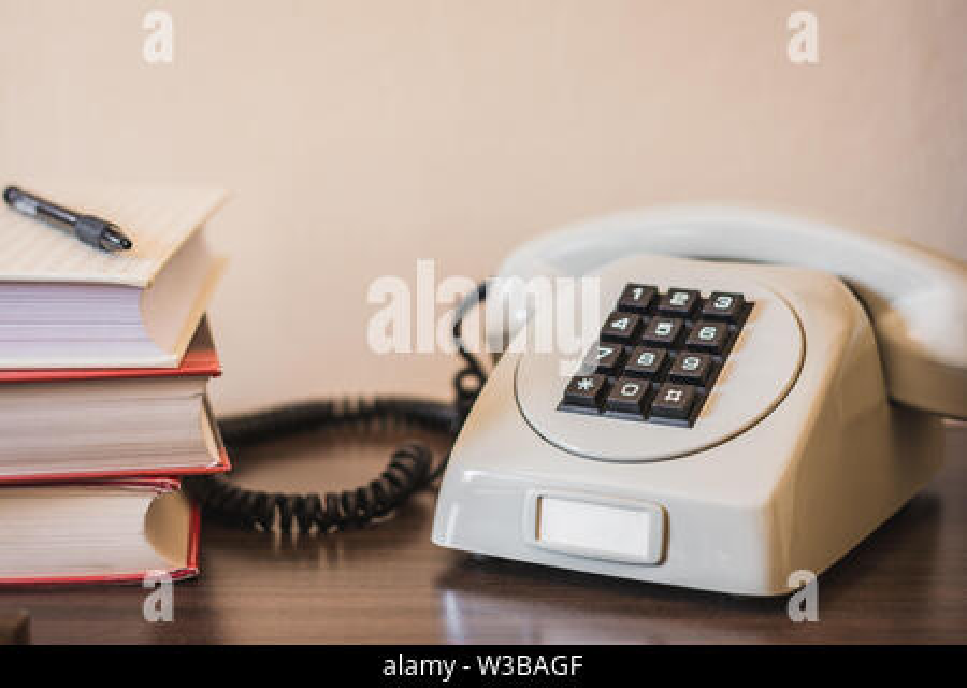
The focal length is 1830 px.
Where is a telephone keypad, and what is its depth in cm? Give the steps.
Pixel: (658, 355)
Endpoints: (559, 409), (744, 297)
Size in pixels = √((744 - 559)² + (409 - 297)²) = 216 px
Actual size ≈ 9.1 cm
Distance from the camera = focal length × actual size / size in pixels = 1830 × 9.1 / 216 = 77.1 cm
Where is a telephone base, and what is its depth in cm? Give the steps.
Pixel: (699, 484)
Endpoints: (437, 506), (940, 420)
Size in pixels = √((940 - 437)² + (506 - 420)²) = 510 px
Actual size ≈ 20.5 cm
Distance from the camera = focal length × actual size / size in pixels = 1830 × 20.5 / 510 = 73.6 cm
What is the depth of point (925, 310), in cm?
78.3
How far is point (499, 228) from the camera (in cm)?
100.6
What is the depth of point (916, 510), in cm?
82.7
